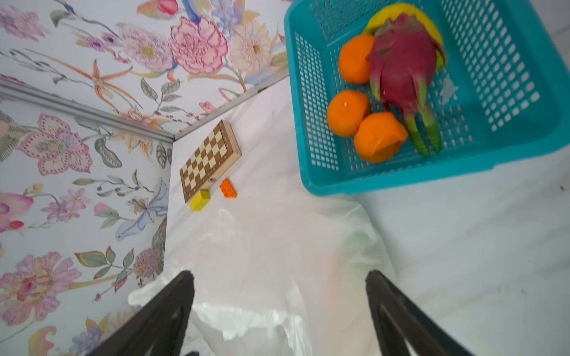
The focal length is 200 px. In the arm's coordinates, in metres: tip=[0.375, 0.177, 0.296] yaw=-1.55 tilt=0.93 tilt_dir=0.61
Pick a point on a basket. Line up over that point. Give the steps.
Basket: pixel (401, 182)
Where the gripper would land: (376, 245)
Gap right in the picture ≈ 0.044 m
Gap up in the picture ≈ 0.069 m
Picture right, in the arm's axes = (cos(yaw), sin(yaw)) = (cos(-1.55), sin(-1.55)) = (0.021, -1.000)
Picture up, in the arm's axes = (-sin(yaw), cos(yaw)) = (1.000, 0.021)
Move = gap right × picture right + gap up × picture up = 0.044 × (0.021, -1.000) + 0.069 × (1.000, 0.021) = (0.070, -0.043) m
New position = tip + move = (0.375, 0.177) + (0.070, -0.043) = (0.445, 0.134) m
Length of the move = √(0.070² + (-0.043)²) = 0.082 m
Already lined up (within 0.02 m)? 0.082 ≥ 0.02, so no
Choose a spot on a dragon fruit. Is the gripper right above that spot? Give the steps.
Dragon fruit: pixel (401, 67)
Where the gripper would land: (376, 245)
Gap right in the picture ≈ 0.063 m
Gap up in the picture ≈ 0.214 m
Picture right, in the arm's axes = (cos(yaw), sin(yaw)) = (cos(-1.55), sin(-1.55)) = (0.021, -1.000)
Picture up, in the arm's axes = (-sin(yaw), cos(yaw)) = (1.000, 0.021)
Move = gap right × picture right + gap up × picture up = 0.063 × (0.021, -1.000) + 0.214 × (1.000, 0.021) = (0.215, -0.059) m
New position = tip + move = (0.375, 0.177) + (0.215, -0.059) = (0.590, 0.118) m
Length of the move = √(0.215² + (-0.059)²) = 0.223 m
Lined up (within 0.02 m)? 0.223 ≥ 0.02, so no
